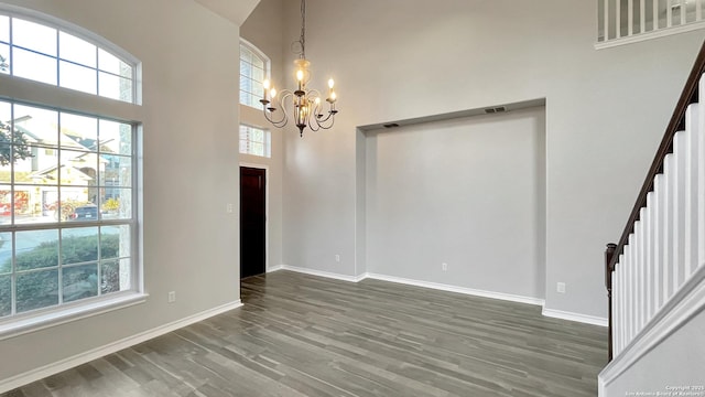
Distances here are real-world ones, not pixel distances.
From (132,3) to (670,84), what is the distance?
5.72 meters

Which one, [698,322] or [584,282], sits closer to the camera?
[698,322]

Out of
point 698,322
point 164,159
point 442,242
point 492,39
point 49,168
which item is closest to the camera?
point 698,322

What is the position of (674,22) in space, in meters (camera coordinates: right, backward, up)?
(3.59, -3.41, 1.96)

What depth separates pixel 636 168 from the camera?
136 inches

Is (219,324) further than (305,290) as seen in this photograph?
No

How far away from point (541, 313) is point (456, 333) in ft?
4.60

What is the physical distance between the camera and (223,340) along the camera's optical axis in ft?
10.6

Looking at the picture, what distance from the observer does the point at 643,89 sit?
3.39 m

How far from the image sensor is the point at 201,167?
150 inches

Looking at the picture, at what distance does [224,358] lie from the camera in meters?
2.86

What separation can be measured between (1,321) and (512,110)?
19.6 ft

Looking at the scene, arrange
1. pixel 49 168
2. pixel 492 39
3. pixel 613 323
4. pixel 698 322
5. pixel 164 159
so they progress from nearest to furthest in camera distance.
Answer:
pixel 698 322 → pixel 613 323 → pixel 49 168 → pixel 164 159 → pixel 492 39

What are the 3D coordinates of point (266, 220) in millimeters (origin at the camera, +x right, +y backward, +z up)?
(-1737, -6152, -432)

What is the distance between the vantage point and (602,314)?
3.62m

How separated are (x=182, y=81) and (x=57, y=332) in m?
2.78

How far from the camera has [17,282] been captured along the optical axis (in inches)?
101

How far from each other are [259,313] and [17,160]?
2802 mm

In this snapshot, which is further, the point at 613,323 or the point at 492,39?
the point at 492,39

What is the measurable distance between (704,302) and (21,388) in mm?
4255

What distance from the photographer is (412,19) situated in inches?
193

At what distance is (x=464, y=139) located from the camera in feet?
15.8

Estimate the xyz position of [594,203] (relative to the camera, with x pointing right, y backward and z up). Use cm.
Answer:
(289, -366, -6)
